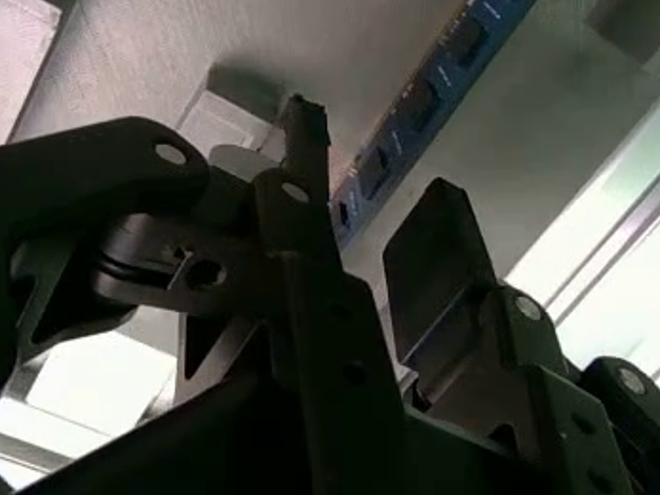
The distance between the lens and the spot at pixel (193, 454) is 2.9 in.
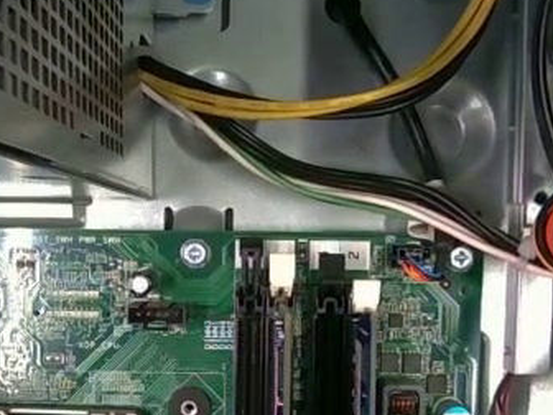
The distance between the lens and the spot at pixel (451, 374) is 7.0 in.
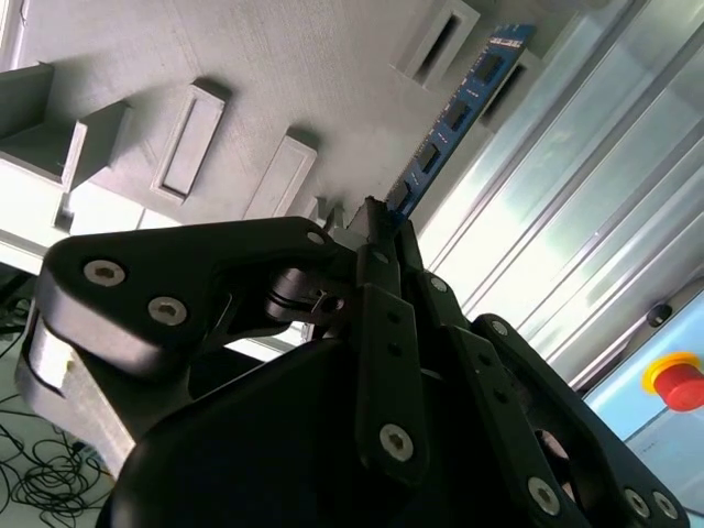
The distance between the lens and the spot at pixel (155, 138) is 8.4 in.
